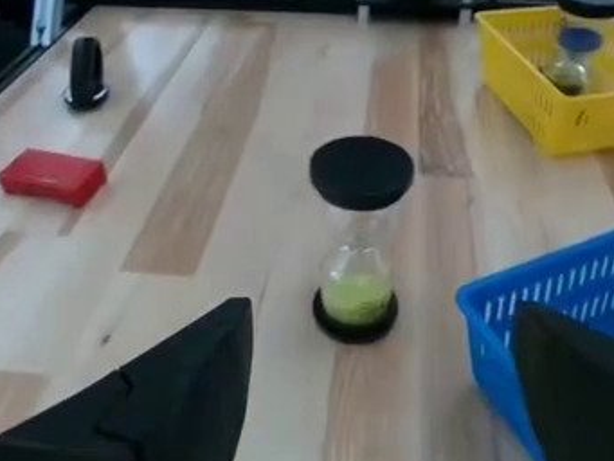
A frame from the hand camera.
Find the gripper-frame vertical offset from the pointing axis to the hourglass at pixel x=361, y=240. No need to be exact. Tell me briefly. It's 2 inches down in the gripper's frame.
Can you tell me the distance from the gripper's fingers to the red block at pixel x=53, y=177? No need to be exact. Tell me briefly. 14 inches, roughly.
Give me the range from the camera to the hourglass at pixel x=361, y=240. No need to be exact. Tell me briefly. Depth: 11 inches.
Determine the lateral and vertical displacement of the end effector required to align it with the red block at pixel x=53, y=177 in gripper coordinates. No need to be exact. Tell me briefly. You'd move 8 inches left and 2 inches down.
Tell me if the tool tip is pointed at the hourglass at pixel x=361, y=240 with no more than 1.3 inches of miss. no
